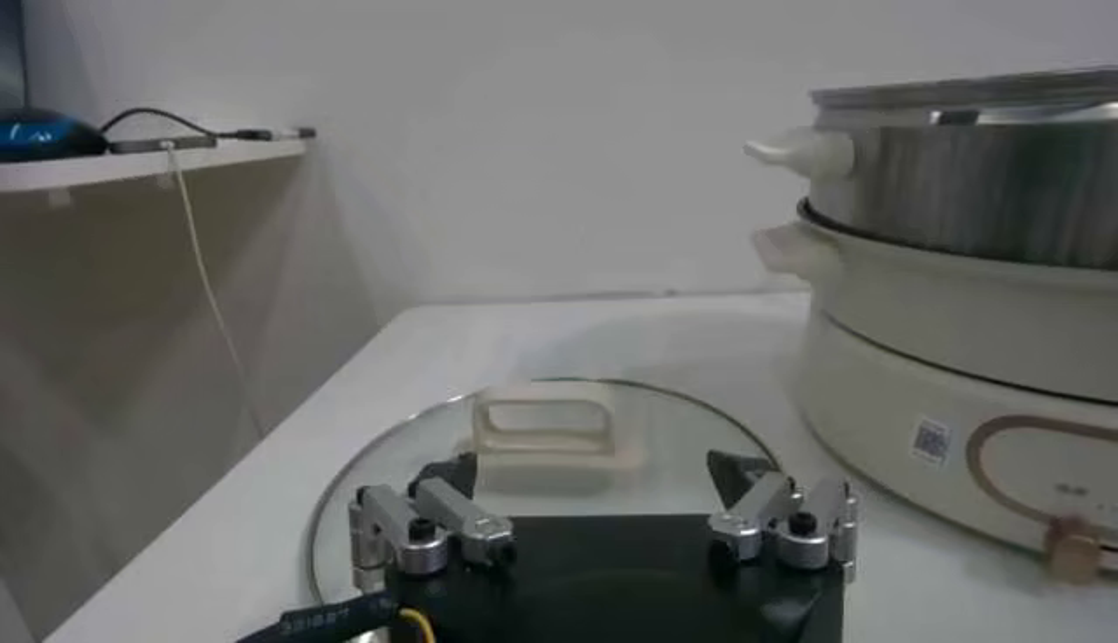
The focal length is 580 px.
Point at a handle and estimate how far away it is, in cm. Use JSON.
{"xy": [549, 404], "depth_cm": 33.6}
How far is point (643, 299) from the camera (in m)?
0.688
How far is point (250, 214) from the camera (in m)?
0.732
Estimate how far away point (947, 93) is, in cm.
24.7
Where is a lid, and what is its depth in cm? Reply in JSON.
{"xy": [647, 479], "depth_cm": 36.1}
